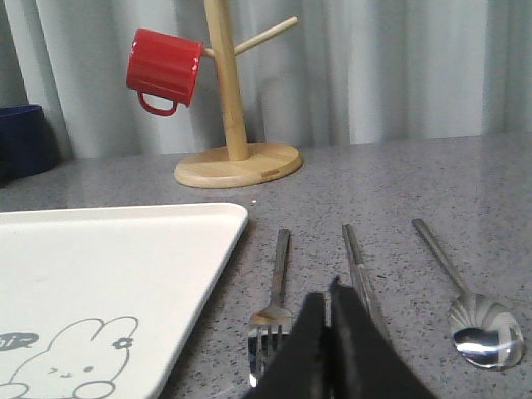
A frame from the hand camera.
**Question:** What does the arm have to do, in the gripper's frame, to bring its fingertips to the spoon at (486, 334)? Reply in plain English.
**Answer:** That's 8.4 centimeters right, 9.7 centimeters down and 12.9 centimeters forward.

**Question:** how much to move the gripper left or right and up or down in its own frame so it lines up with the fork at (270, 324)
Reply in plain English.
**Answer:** Aligning the claw with the fork at (270, 324) in the gripper's frame takes 3.1 centimeters left and 8.6 centimeters down.

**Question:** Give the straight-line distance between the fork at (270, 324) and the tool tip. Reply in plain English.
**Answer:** It measures 15.2 centimeters.

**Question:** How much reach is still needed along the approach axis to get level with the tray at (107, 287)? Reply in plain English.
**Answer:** About 20.6 centimeters.

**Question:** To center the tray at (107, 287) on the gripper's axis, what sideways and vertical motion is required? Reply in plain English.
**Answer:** The sideways and vertical offset from the gripper's axis to the tray at (107, 287) is 15.4 centimeters left and 11.6 centimeters down.

